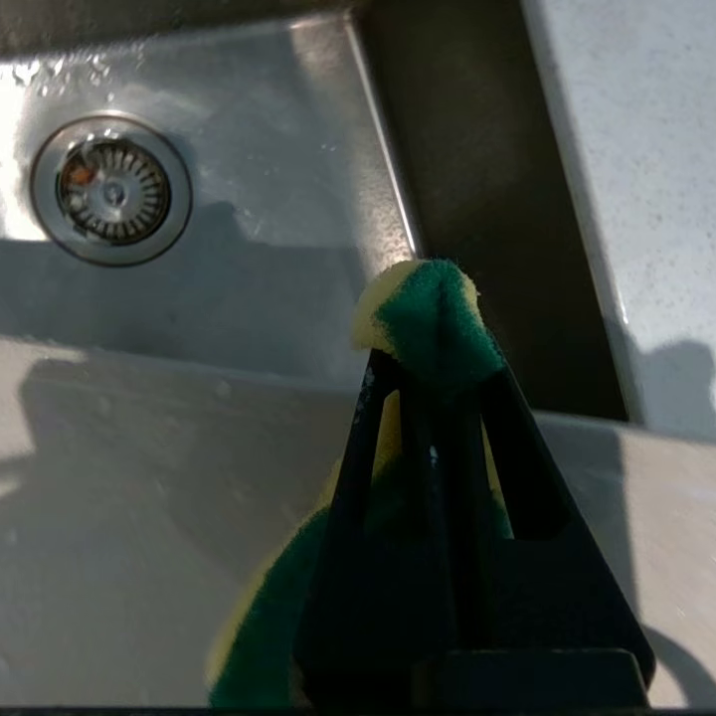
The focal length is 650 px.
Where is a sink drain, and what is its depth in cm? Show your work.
Location: (111, 177)
Edge pixels: (32, 190), (190, 190)
Size in the image = 190 − 32 = 158 px
Actual size ≈ 12.3 cm
Distance = focal length × actual size ÷ size in the image = 650 × 12.3 ÷ 158 = 50.6 cm
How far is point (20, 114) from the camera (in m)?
0.515
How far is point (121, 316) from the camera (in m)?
0.516
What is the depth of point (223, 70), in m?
0.568
